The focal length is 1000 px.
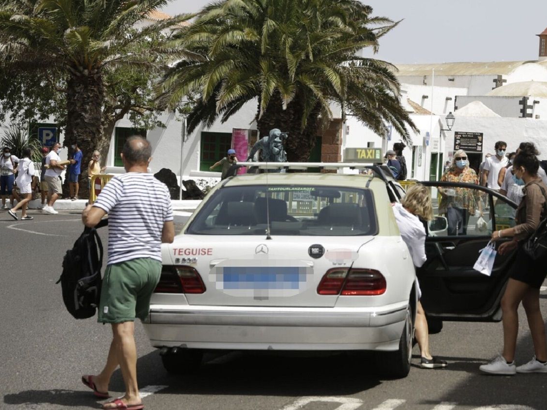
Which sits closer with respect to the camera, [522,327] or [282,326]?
[282,326]

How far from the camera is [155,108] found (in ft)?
115

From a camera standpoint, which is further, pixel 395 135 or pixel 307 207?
pixel 395 135

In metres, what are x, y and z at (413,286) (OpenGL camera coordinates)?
(0.96, -0.56, -6.85)

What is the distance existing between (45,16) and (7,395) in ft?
73.3

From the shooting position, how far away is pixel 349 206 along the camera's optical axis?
6753mm

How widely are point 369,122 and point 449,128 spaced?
2570cm

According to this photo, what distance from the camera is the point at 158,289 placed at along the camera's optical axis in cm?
622

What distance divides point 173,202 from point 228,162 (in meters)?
2.68

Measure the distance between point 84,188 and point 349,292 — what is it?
22.9 m

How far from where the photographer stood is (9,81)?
3367cm

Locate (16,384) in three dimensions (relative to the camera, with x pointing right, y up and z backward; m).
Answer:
(-1.70, -1.19, -6.60)

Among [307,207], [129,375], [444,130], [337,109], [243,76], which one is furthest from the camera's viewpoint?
[444,130]

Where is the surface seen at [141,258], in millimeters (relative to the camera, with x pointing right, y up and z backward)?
(-763, -308, -5763)

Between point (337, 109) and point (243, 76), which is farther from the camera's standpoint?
point (337, 109)

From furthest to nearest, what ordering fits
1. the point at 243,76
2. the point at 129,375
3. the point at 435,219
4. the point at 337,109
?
the point at 337,109 > the point at 243,76 > the point at 435,219 > the point at 129,375

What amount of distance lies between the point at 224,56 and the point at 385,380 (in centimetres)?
1996

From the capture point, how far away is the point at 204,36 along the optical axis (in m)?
26.0

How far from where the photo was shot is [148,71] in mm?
28583

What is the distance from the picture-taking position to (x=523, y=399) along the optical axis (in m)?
6.26

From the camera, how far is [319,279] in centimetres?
607

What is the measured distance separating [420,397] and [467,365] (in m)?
1.23

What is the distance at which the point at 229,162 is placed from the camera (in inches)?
947
